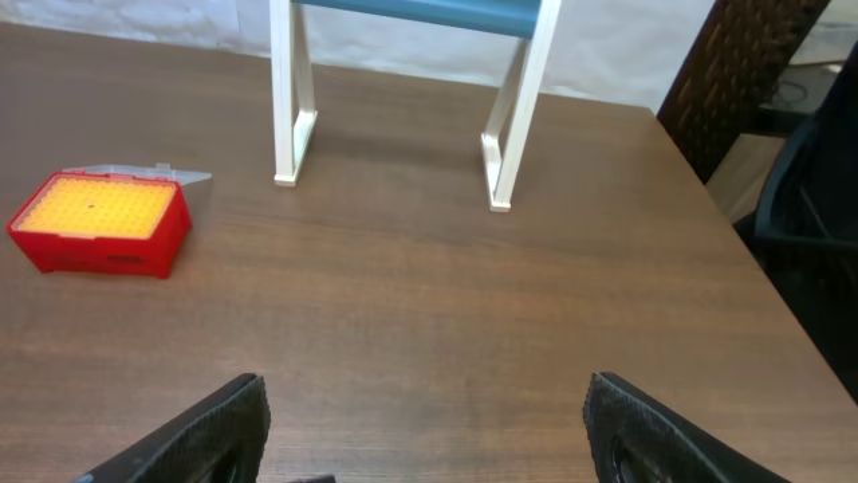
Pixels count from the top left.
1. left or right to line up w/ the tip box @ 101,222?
Left.
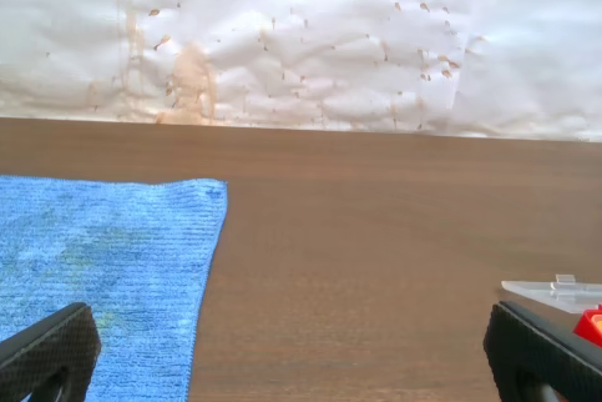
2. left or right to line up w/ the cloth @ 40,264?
Left.
